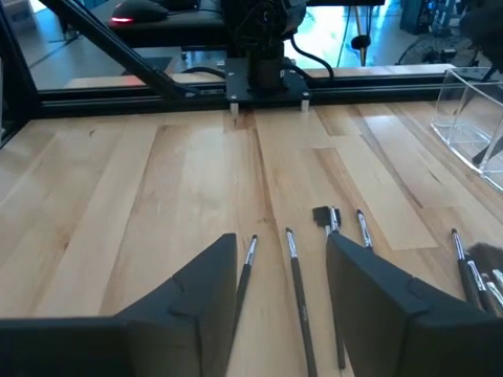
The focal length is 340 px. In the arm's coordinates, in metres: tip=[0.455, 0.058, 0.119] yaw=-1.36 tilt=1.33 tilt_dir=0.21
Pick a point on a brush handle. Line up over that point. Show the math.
Brush handle: pixel (303, 313)
Spot straight below the gripper: below the image
Gap right in the image ≈ 0.024 m
Gap up in the image ≈ 0.068 m
Image right, in the arm's axes = (cos(yaw), sin(yaw)) = (cos(-1.36), sin(-1.36)) = (0.209, -0.978)
Image up, in the arm's axes = (-sin(yaw), cos(yaw)) = (0.978, 0.209)
Move = gap right · image right + gap up · image up = 0.024 · (0.209, -0.978) + 0.068 · (0.978, 0.209) = (0.072, -0.009) m
Target = tip + move = (0.455, 0.058) + (0.072, -0.009) = (0.527, 0.049) m
Length of the move = √(0.072² + (-0.009)²) = 0.073 m
Lined up already (within 0.02 m)? 0.073 ≥ 0.02, so no
